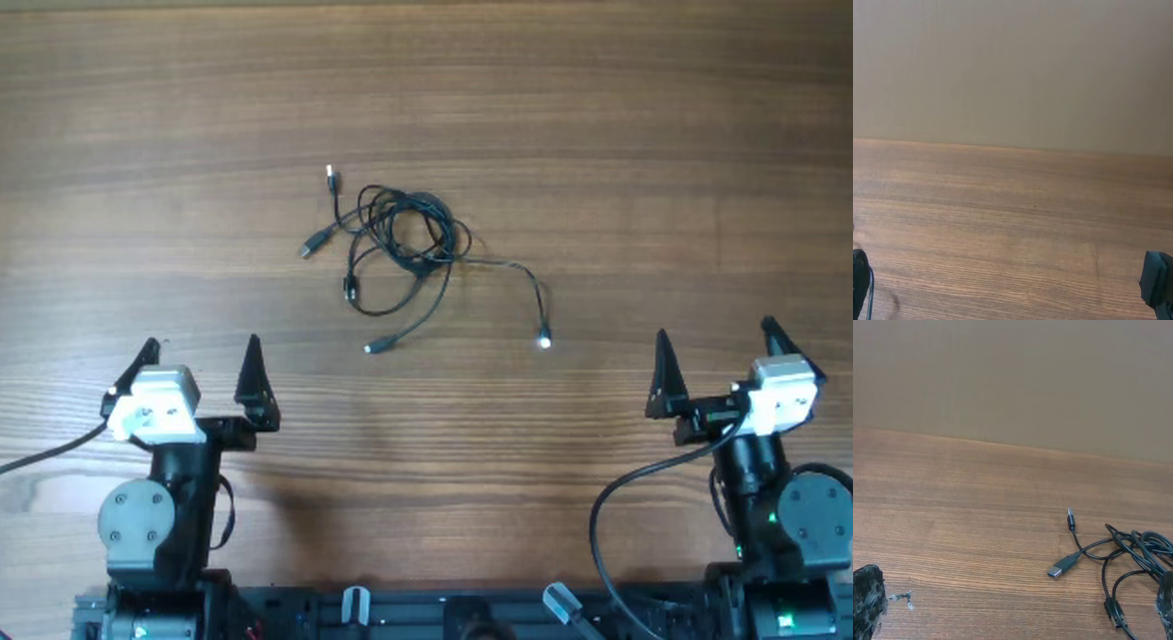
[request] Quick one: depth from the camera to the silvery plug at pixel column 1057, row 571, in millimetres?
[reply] Estimated at 321 mm.
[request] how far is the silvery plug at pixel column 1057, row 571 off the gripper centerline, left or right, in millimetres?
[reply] For the silvery plug at pixel column 1057, row 571: 37 mm right.
